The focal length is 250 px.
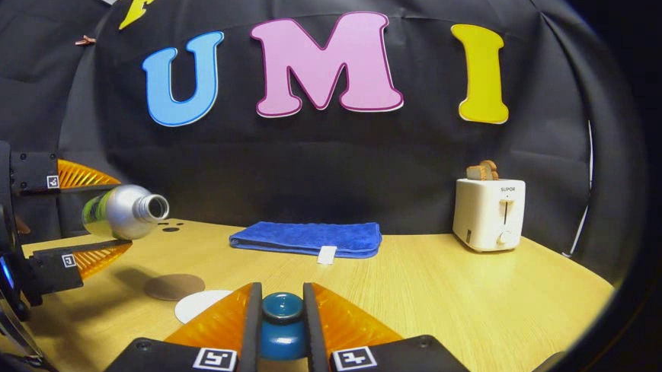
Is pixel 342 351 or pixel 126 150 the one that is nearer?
pixel 342 351

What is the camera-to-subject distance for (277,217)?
26.80 inches

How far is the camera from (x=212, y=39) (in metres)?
0.559

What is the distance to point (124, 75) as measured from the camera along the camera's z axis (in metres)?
0.627

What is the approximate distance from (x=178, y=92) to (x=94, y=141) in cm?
56.4

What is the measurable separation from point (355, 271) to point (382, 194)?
0.878 feet

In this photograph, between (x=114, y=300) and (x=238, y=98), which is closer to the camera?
(x=114, y=300)

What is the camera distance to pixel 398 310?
0.264 meters

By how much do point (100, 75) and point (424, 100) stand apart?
1.354 meters

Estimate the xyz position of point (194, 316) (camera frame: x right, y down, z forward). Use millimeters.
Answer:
(-115, 137, 165)

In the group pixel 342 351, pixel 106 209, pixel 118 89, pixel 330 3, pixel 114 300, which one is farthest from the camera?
pixel 118 89

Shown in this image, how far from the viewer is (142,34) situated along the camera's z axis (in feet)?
1.885

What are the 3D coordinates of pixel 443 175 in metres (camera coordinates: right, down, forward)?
(0.290, -0.029, 0.575)

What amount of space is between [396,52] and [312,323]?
2.048 ft

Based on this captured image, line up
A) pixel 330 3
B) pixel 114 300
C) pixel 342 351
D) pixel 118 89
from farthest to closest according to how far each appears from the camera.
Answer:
1. pixel 118 89
2. pixel 330 3
3. pixel 114 300
4. pixel 342 351

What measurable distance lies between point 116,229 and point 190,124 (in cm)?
61.2

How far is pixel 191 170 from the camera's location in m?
0.683

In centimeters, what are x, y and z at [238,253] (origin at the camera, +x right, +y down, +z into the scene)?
(-19.8, 17.1, 48.6)

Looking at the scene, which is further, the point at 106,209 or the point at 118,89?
the point at 118,89

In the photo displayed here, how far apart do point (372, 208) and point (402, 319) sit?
402 mm

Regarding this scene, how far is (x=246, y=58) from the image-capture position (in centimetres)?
56.6

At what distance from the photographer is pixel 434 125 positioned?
1.775 ft

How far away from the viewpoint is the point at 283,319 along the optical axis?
0.334 ft
